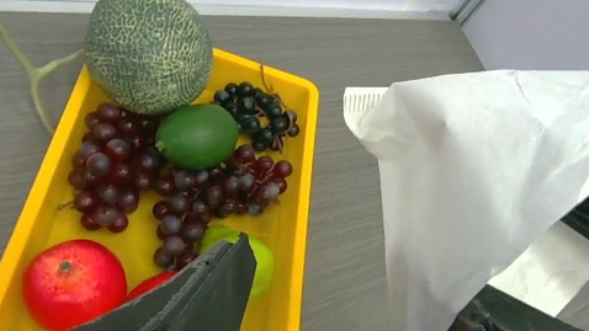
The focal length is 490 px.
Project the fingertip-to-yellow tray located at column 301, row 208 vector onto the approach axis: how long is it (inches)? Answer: Around 9.1 inches forward.
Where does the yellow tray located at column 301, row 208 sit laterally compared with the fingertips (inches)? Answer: Probably 1.4 inches to the left.
